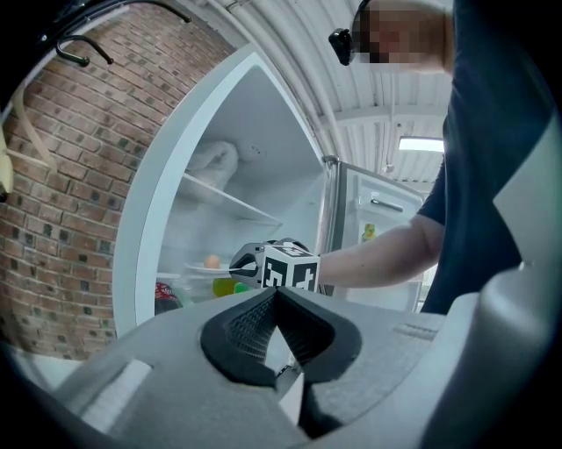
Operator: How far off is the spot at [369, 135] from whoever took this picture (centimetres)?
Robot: 156.5
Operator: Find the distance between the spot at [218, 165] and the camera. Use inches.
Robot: 14.7
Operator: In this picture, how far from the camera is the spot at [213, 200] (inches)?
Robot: 15.8
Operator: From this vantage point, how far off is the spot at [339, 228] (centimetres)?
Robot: 41.4
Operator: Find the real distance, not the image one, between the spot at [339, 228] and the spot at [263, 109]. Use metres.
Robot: 0.406
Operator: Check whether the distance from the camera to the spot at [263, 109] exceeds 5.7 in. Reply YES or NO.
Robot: YES.
